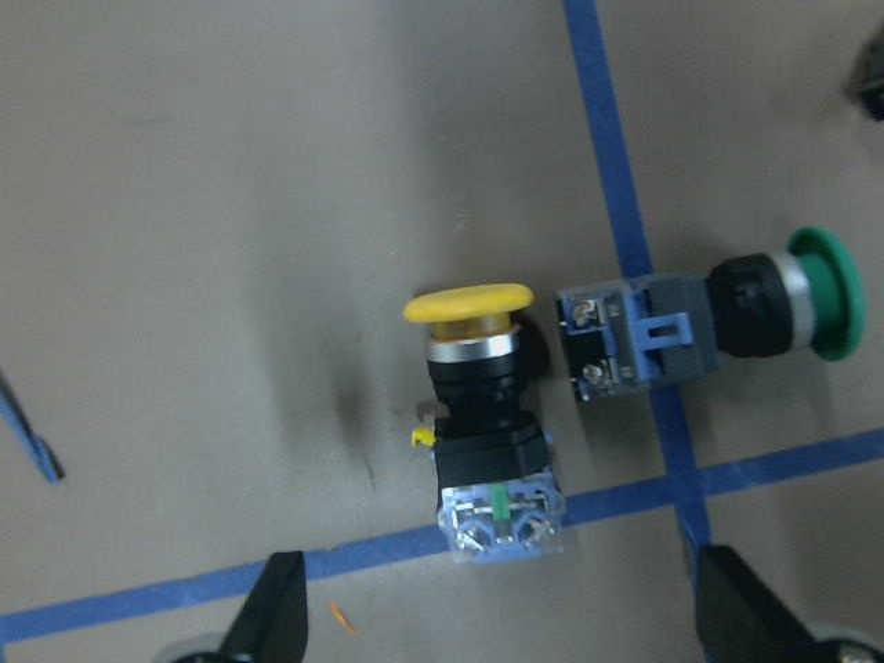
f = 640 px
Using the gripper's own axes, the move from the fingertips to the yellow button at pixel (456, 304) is 1.0 cm to the left, 6.4 cm up and 2.1 cm forward.
